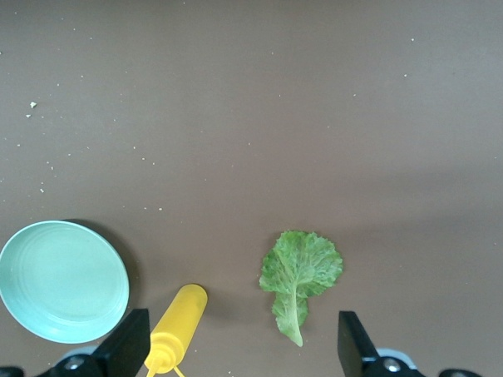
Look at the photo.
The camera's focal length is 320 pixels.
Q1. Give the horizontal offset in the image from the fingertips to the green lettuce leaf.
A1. 6.3 centimetres right

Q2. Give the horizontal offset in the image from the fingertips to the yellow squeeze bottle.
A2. 9.8 centimetres left

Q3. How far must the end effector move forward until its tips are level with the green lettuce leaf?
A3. 30.0 centimetres

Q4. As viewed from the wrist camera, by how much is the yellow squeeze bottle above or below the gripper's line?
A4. 11.8 centimetres down

